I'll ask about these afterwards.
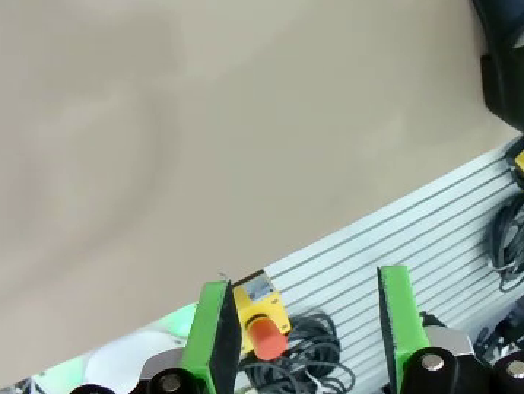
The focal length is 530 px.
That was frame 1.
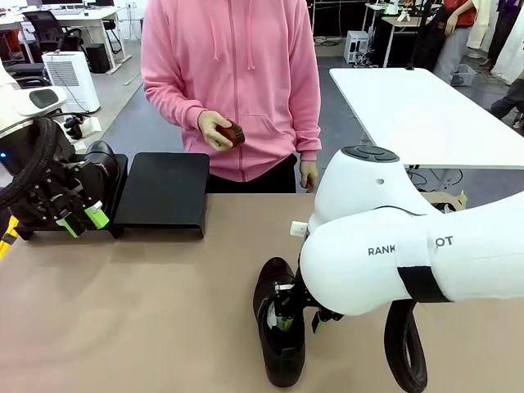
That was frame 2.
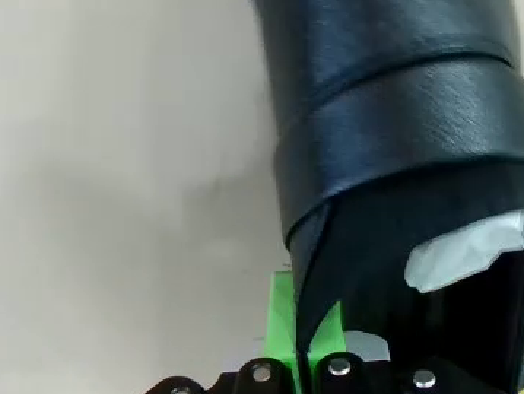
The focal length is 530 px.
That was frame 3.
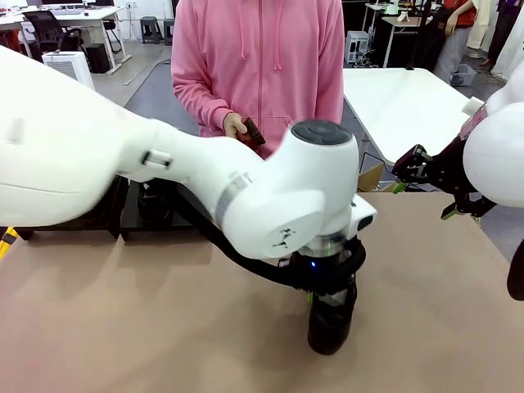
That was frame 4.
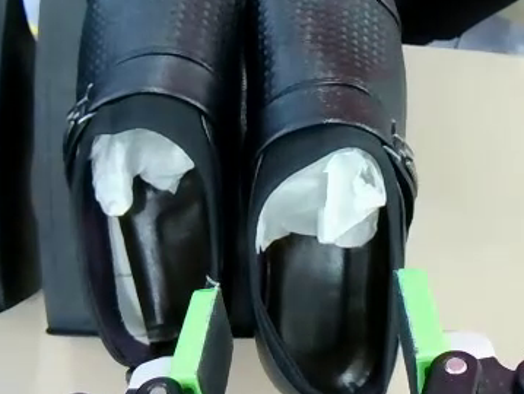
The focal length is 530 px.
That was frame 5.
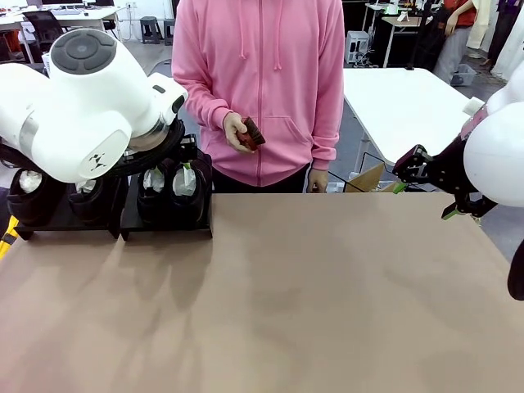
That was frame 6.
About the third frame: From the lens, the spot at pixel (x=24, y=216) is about 25.1 cm away.
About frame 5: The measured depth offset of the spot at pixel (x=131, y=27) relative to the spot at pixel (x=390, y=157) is 3.3 cm.
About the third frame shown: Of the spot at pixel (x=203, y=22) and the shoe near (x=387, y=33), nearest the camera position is the shoe near (x=387, y=33).
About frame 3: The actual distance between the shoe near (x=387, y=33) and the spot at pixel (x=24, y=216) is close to 21.2 cm.
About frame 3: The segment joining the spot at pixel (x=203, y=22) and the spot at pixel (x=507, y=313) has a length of 16.7 cm.
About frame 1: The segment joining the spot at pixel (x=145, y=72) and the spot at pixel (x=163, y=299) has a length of 19.6 cm.
